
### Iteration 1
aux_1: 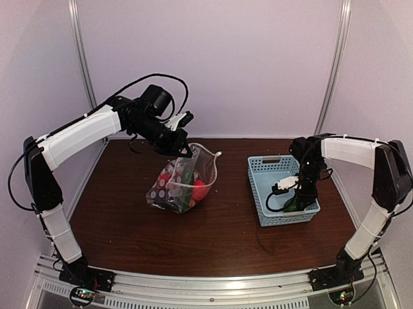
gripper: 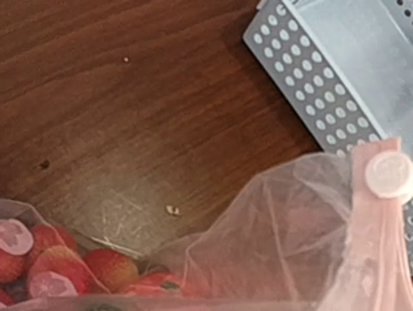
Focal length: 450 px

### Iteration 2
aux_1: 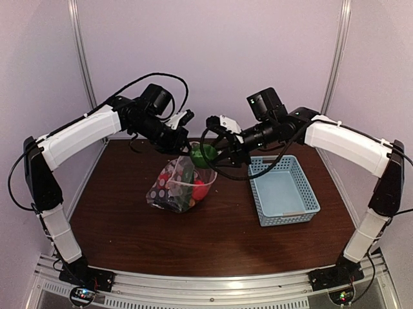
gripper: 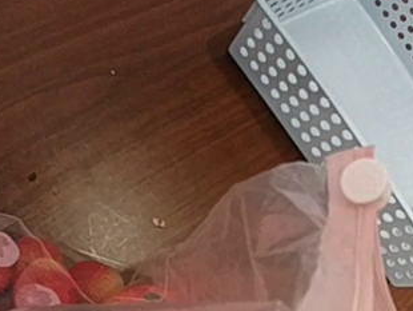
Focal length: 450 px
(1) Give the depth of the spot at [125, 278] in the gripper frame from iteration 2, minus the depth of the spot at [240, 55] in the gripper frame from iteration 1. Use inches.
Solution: -2.9
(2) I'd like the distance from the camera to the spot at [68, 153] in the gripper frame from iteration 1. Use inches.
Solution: 12.4
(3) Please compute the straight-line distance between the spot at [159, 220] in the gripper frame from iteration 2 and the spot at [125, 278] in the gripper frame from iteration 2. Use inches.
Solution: 1.9
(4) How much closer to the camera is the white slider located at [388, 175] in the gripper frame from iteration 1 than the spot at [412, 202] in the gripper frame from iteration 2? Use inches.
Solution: 11.5
